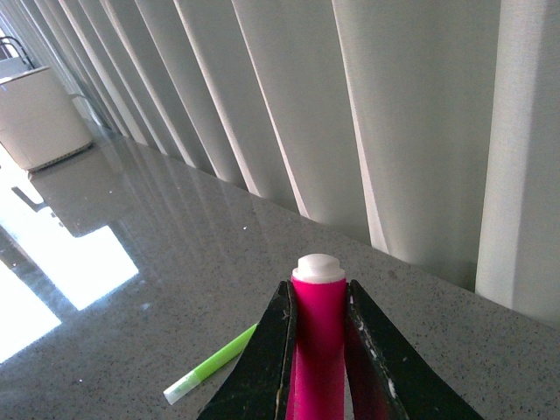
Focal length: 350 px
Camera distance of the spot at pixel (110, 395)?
~0.391 m.

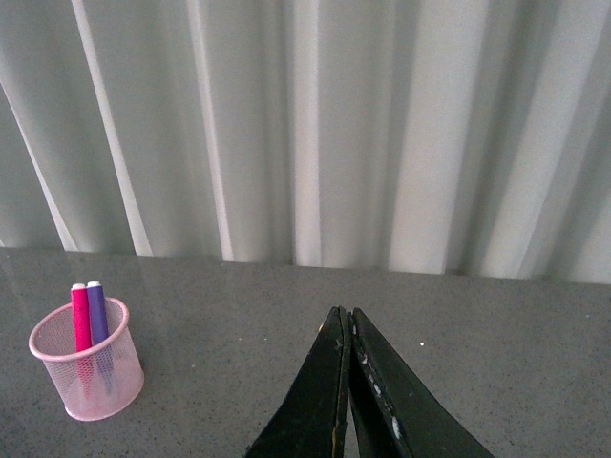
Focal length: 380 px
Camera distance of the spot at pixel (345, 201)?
~0.603 m.

